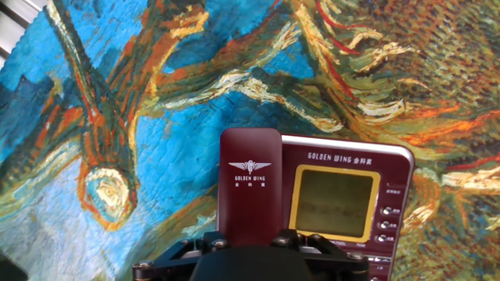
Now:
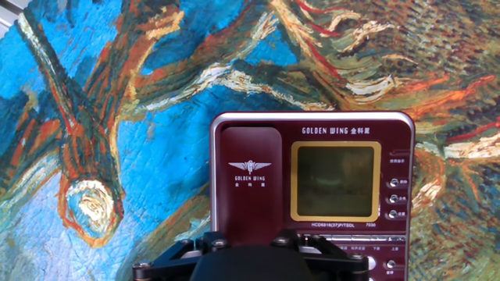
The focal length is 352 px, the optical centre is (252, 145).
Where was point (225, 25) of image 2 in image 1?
[248, 31]
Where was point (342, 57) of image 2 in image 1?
[357, 77]
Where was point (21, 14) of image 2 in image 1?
[50, 0]
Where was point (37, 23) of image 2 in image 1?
[64, 10]
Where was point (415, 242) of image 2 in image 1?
[400, 258]
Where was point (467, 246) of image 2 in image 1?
[447, 267]
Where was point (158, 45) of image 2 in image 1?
[181, 45]
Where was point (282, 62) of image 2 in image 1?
[299, 75]
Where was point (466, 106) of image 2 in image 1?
[471, 138]
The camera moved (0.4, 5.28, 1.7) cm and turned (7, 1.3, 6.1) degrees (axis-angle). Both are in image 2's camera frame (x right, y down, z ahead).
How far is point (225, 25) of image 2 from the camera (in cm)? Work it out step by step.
Match in image 1: (248, 31)
Lens distortion: small
With the camera's turn undone = (248, 31) rotated by (-7, -1.3, -6.1) degrees = (231, 78)
Disparity in y = 78 − 25 = 53 px
Pixels from centre = 78 − 145 = -67 px
Depth = (focal length × move down − pixels from centre × move ahead) ÷ disparity = (352 × 5.28 − (-67) × 1.7) ÷ 53 = (1858.56 − (-113.9)) ÷ 53 = 1972.46 ÷ 53 = 37.2 cm
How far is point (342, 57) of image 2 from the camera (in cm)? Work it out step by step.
Match in image 1: (357, 77)
Lens distortion: small
With the camera's turn undone = (357, 77) rotated by (-7, -1.3, -6.1) degrees = (341, 111)
Disparity in y = 111 − 57 = 54 px
Pixels from centre = 111 − 145 = -34 px
Depth = (focal length × move down − pixels from centre × move ahead) ÷ disparity = (352 × 5.28 − (-34) × 1.7) ÷ 54 = (1858.56 − (-57.8)) ÷ 54 = 1916.36 ÷ 54 = 35.5 cm
